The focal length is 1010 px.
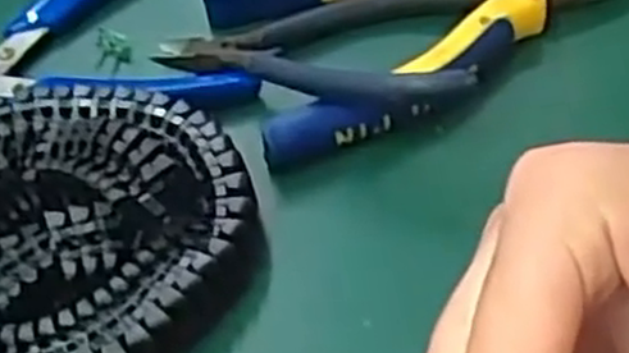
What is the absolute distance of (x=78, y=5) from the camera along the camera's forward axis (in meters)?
0.390

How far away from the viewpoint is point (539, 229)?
0.637 feet

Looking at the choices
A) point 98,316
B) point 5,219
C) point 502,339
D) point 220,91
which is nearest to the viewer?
point 502,339

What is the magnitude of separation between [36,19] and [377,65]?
0.130m

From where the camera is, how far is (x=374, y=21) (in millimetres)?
375

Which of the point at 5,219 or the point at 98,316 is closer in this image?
the point at 98,316

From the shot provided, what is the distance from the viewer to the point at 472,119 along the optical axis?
34.6cm

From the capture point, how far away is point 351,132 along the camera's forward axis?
0.332 m

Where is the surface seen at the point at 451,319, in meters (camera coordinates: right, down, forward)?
(0.028, 0.029, 0.207)

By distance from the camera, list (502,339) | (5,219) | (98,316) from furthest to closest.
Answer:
(5,219)
(98,316)
(502,339)

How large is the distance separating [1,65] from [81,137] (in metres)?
0.081

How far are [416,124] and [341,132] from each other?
0.027m

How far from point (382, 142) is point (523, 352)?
0.161 meters

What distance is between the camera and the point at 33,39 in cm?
37.7

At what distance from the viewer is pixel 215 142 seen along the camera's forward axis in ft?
1.034

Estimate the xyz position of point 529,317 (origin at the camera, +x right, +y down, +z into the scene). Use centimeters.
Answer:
(4.0, 2.6, 18.6)

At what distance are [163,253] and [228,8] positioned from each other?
0.393ft

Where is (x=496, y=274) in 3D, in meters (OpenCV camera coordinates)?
(0.035, 0.019, 0.194)

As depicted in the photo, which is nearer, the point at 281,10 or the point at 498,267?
the point at 498,267

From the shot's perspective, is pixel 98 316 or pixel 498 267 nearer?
pixel 498 267

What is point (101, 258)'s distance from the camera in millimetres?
295

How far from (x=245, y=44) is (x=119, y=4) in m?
0.065

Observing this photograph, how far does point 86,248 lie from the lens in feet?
0.972
